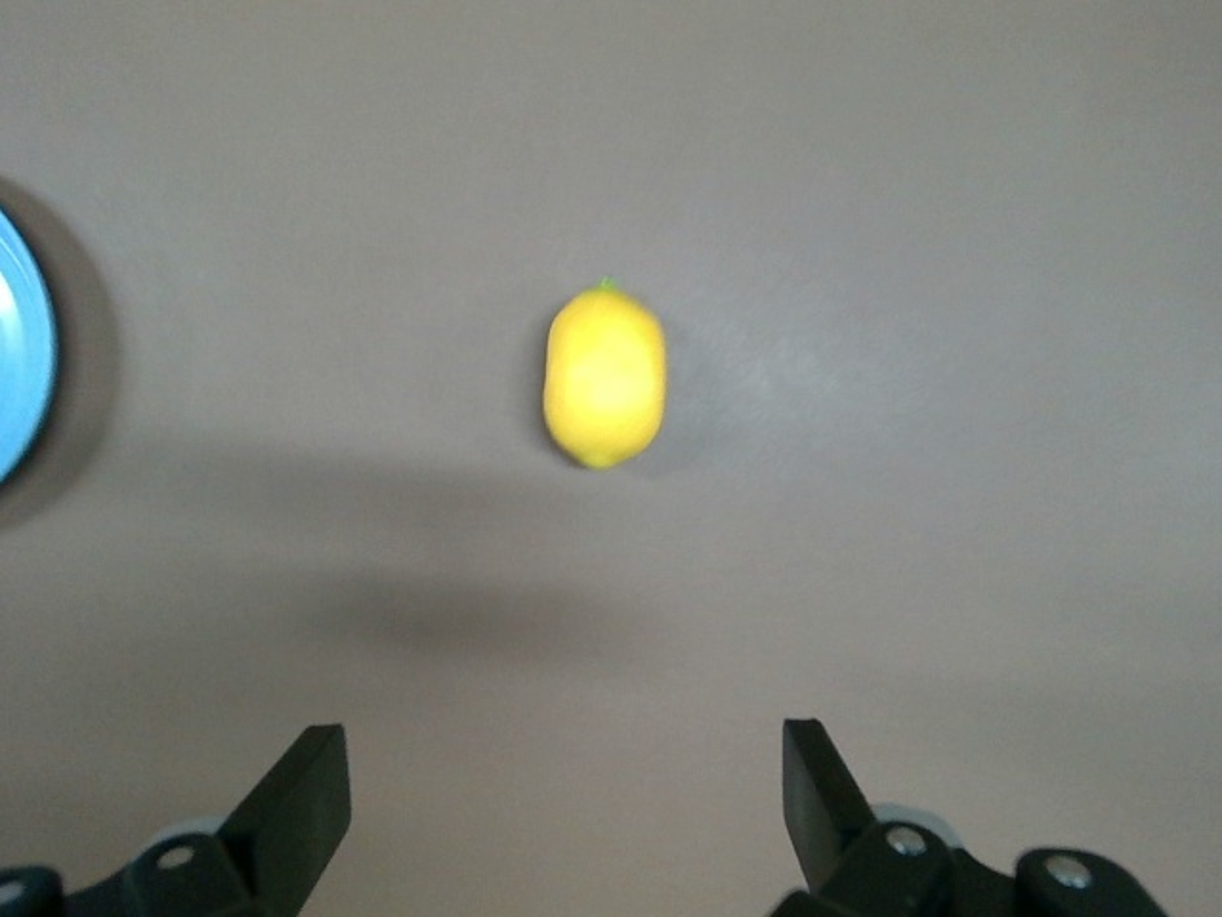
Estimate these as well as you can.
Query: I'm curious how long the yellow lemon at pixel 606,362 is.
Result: 8.8cm
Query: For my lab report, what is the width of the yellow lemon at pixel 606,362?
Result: 5.4cm
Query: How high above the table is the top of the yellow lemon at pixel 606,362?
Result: 6.5cm
